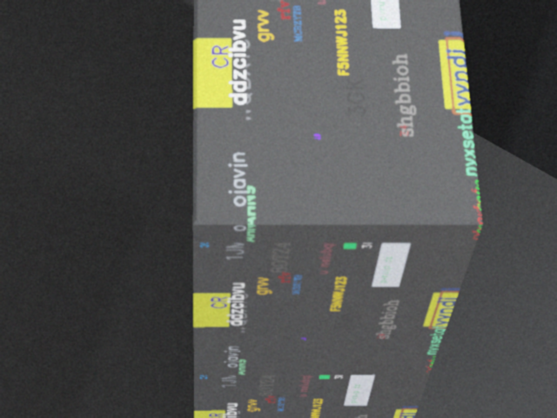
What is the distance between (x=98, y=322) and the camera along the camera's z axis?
0.589 m

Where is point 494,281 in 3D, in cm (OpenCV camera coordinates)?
(9.0, 3.0, 60.7)

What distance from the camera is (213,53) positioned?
326 millimetres

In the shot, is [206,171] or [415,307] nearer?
[206,171]

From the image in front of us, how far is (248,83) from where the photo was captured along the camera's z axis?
0.322 m

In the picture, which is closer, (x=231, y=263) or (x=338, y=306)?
(x=231, y=263)

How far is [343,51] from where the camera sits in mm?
327

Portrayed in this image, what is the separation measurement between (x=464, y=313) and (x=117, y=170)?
0.159m

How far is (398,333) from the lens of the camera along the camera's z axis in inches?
14.03

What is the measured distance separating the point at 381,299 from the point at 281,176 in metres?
0.046

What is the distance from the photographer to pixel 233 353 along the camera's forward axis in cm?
36.4

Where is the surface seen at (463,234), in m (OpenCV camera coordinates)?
(0.040, 0.005, 0.312)

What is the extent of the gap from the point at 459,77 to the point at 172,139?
32.0cm

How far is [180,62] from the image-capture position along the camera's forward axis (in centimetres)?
65.3

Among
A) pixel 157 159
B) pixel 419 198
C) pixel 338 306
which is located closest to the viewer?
pixel 419 198

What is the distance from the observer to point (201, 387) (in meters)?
0.383

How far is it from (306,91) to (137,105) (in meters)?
0.327

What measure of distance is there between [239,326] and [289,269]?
0.104 feet

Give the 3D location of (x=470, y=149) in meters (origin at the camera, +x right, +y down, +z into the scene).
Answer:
(0.042, -0.013, 0.316)

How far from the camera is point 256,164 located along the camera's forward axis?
0.312 m

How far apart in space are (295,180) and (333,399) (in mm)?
101

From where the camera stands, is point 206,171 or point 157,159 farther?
point 157,159

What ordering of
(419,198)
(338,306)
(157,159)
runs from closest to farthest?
(419,198) < (338,306) < (157,159)
